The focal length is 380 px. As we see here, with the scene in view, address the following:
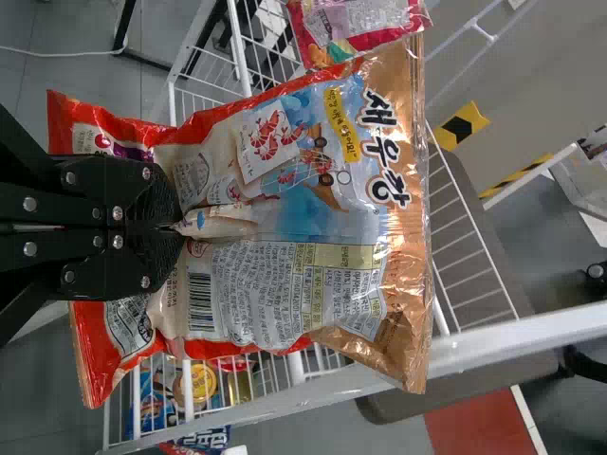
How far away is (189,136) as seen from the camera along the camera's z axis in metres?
0.209

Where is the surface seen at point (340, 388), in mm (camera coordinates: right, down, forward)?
(25, 124, 284)

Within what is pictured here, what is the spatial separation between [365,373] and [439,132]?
1680mm

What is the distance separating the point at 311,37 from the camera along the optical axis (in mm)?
626

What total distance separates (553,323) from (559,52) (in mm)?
1461

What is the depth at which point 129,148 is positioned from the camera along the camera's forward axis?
20.4 centimetres

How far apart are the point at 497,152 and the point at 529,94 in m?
0.449

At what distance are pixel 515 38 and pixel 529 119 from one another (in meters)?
0.389

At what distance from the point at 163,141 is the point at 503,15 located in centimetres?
181.0

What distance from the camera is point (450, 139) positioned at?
174.1 centimetres

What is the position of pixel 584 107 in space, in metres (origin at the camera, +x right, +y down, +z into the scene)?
(1.247, -0.532, 1.666)

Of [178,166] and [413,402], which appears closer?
[178,166]

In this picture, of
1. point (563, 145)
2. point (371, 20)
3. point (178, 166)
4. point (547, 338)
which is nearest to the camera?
point (178, 166)

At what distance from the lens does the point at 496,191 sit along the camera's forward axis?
92.63 inches

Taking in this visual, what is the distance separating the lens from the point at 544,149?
197.0 cm

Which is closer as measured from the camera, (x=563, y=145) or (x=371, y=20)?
(x=371, y=20)

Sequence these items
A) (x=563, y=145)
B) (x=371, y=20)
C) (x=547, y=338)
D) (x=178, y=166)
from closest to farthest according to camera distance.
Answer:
(x=178, y=166) → (x=547, y=338) → (x=371, y=20) → (x=563, y=145)

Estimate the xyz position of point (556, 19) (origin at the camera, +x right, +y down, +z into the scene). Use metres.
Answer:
(0.930, -0.774, 1.387)

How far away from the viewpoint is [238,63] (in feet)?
1.724

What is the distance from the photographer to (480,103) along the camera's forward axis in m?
1.631

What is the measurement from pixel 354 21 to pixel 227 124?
51.5 cm

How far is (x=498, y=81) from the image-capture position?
1.565m
